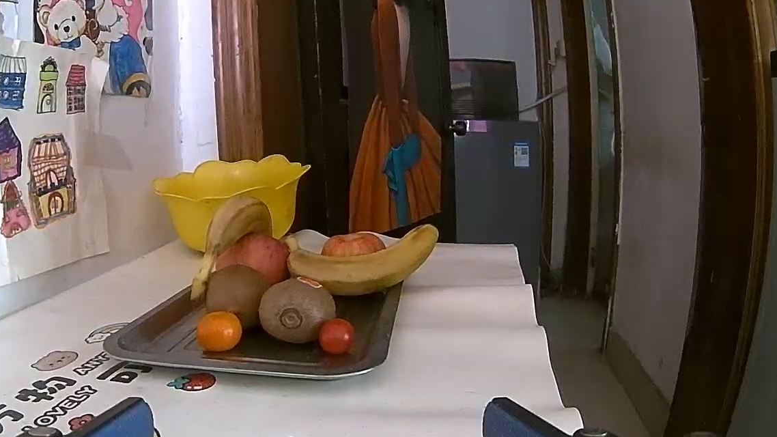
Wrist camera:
gripper opening for the kiwi @ <298, 306> (centimetres) ... 5
spatial distance the kiwi @ <298, 306> to the red apple @ <264, 254> (centimetres) ... 11
the red apple @ <264, 254> distance to camera (centimetres) ... 46
further back: the metal tray or the orange-toned apple @ <344, 244> ... orange-toned apple
closer to viewer the yellow colander vs the kiwi @ <298, 306> ... kiwi
the yellow colander @ <196, 211> distance from the orange-toned apple @ <344, 244> (centimetres) ... 24
